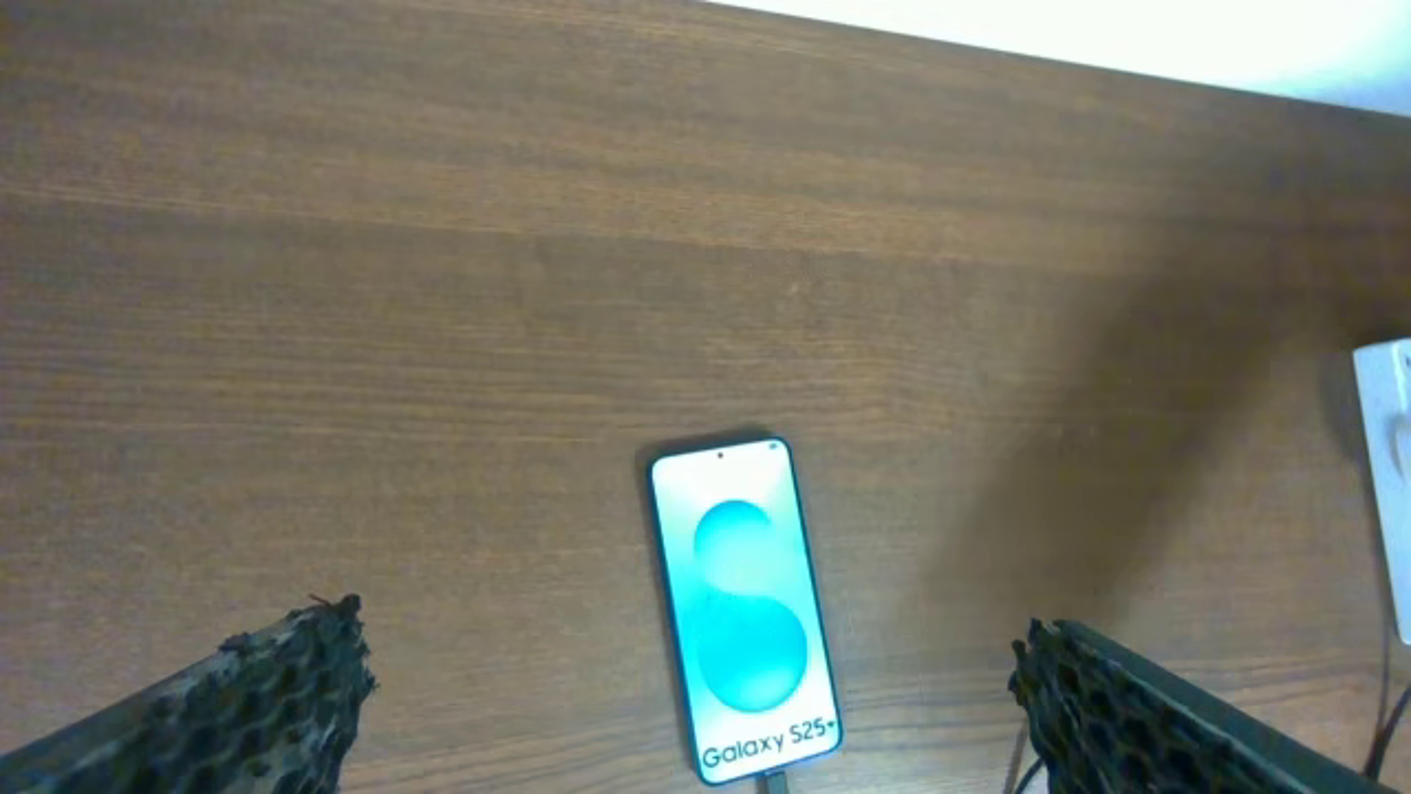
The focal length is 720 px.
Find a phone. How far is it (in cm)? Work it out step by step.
Pixel: (728, 506)
Edges: (672, 622), (815, 595)
Span in pixels = √((815 − 672)² + (622 − 595)²) = 146 px
Physical span ≈ 7.4 cm
Distance = focal length × physical span ÷ span in pixels = 720 × 7.4 ÷ 146 = 36.5 cm
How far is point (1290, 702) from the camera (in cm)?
44.5
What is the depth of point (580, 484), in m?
0.348
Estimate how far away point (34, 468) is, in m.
0.289
